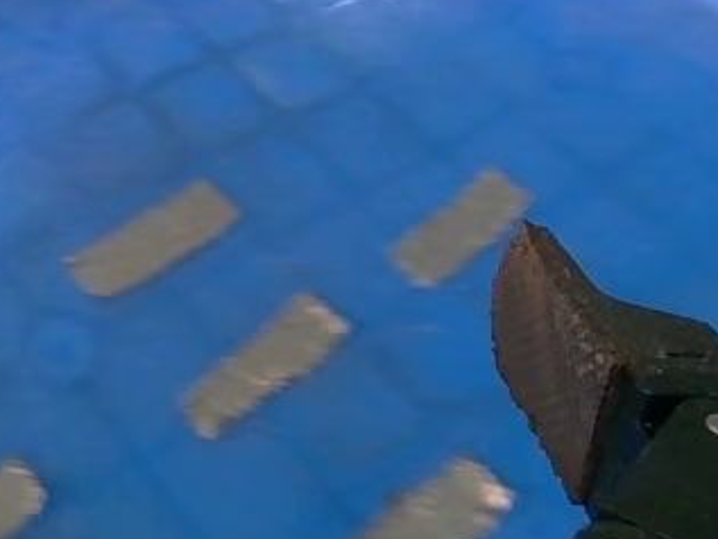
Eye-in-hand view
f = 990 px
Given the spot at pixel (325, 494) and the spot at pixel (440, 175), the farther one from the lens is the spot at pixel (440, 175).
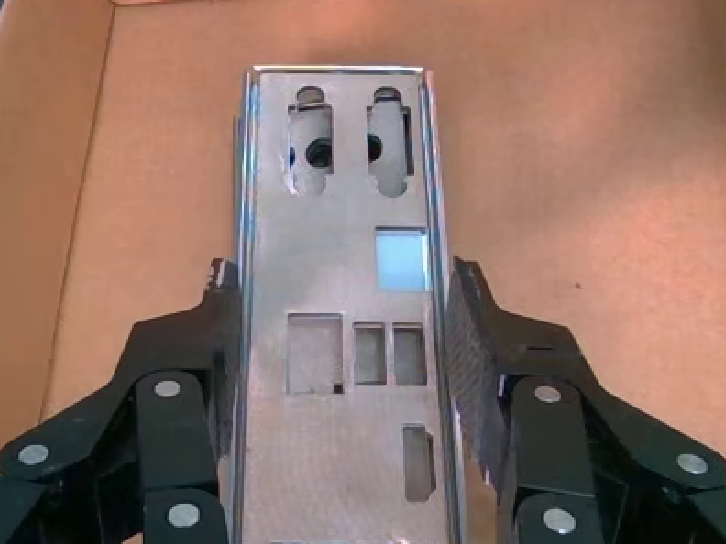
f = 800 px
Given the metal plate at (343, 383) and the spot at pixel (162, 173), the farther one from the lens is the spot at pixel (162, 173).
